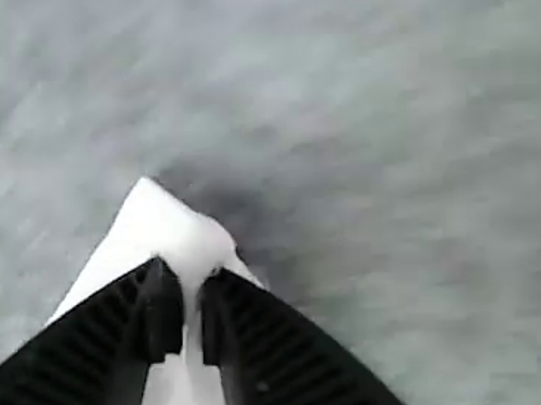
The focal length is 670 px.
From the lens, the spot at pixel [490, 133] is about 128 mm away.
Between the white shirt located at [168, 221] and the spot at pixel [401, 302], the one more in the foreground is the white shirt located at [168, 221].
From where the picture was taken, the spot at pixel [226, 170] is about 125 mm away.
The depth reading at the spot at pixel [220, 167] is 124 mm.
